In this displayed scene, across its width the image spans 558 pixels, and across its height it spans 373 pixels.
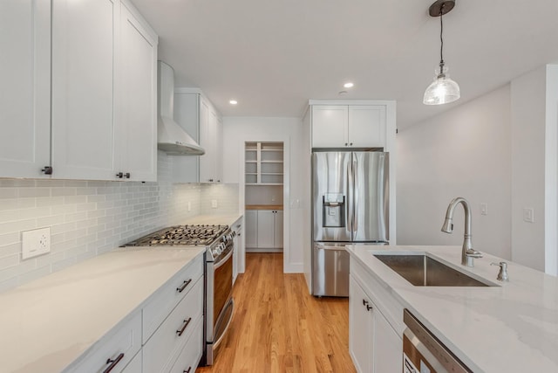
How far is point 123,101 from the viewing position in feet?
4.39

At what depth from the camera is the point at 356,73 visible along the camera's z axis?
2242 millimetres

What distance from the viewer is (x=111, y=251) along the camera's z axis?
62.4 inches

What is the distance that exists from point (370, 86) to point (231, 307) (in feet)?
8.80

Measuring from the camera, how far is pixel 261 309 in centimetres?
258

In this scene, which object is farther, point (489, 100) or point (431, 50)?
point (489, 100)

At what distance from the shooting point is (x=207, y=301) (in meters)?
1.73

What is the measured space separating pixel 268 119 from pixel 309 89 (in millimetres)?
1180

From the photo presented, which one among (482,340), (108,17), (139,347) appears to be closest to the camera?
(482,340)

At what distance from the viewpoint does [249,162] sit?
495 cm

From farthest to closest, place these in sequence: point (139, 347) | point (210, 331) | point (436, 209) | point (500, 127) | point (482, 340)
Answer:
point (436, 209) → point (500, 127) → point (210, 331) → point (139, 347) → point (482, 340)

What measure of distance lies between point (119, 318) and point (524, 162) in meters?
3.33

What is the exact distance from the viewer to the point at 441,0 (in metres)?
1.32

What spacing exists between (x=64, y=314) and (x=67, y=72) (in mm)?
926

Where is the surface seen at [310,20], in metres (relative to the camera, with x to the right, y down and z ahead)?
(0.20, -1.06, 1.50)

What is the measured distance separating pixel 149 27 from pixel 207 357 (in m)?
2.38

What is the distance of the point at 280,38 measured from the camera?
1.69 metres

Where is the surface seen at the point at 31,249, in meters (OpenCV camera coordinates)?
(-1.14, 0.29, 1.08)

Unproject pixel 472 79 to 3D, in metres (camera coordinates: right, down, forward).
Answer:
(1.96, -1.08, 2.38)

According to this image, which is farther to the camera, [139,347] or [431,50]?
[431,50]

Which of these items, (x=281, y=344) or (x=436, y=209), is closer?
(x=281, y=344)

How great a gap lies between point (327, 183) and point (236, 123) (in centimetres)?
176

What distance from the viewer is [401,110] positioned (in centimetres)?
339
